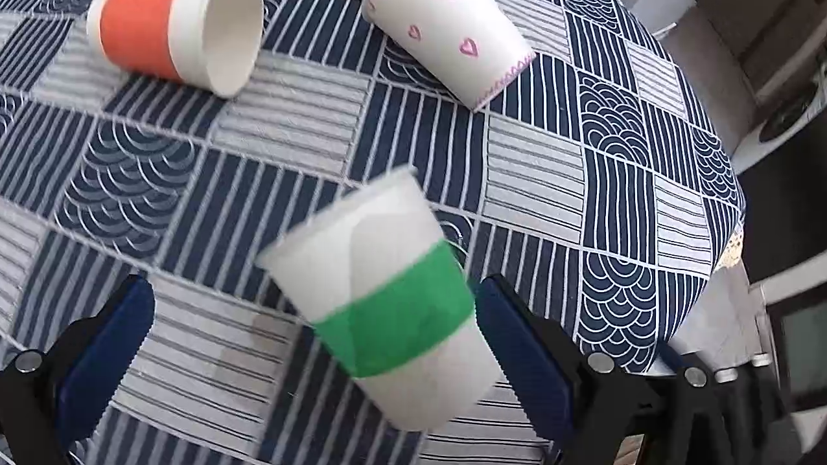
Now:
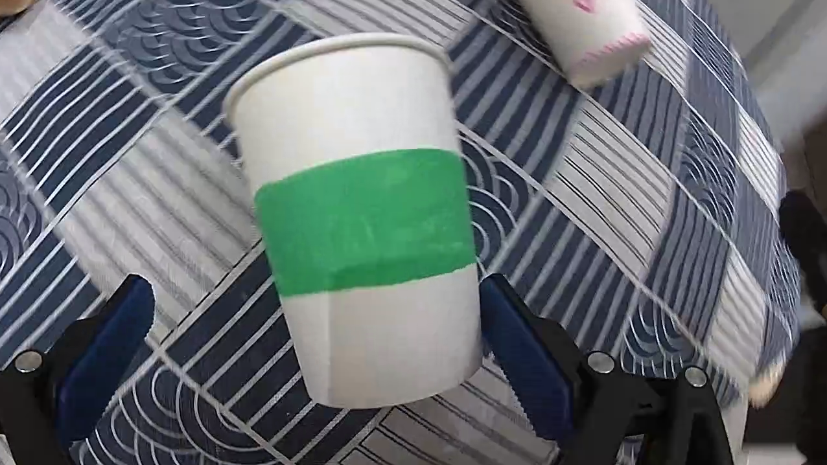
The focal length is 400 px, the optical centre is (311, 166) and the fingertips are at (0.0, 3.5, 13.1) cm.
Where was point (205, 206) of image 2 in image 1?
[230, 344]
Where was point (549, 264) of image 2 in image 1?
[503, 269]
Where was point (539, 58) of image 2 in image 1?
[438, 97]
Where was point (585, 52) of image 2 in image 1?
[481, 91]
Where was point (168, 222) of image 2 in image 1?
[209, 368]
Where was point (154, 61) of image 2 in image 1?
[118, 230]
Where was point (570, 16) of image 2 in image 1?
[459, 62]
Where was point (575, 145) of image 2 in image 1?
[492, 165]
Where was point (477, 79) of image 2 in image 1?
[395, 144]
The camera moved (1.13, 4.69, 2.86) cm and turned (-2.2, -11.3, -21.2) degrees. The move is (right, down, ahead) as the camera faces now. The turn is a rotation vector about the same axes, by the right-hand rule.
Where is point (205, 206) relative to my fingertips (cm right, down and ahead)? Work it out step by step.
In image 1: (230, 344)
Lens distortion: too large to triangulate
Depth by eye ≈ 15.2 cm
Right of the camera = (x − centre x) × depth / focal length = (205 − 311) × 15.2 / 400 = -4.0 cm
Down from the camera = (y − centre y) × depth / focal length = (206 − 166) × 15.2 / 400 = 1.5 cm
Offset = (right, down, depth) − fingertips = (-4.0, 1.5, 15.2) − (0.0, 3.5, 13.1) = (-4.0, -2.0, 2.1) cm
Between the fingers? no
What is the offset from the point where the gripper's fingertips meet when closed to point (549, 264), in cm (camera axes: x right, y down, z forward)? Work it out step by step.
In image 1: (503, 269)
Lens distortion: too large to triangulate
Depth by eye ≈ 14.1 cm
Right of the camera ≈ 9.9 cm
Down from the camera ≈ 4.1 cm
Offset = (right, down, depth) − fingertips = (9.9, 4.1, 14.1) − (0.0, 3.5, 13.1) = (9.9, 0.6, 1.0) cm
Between the fingers? no
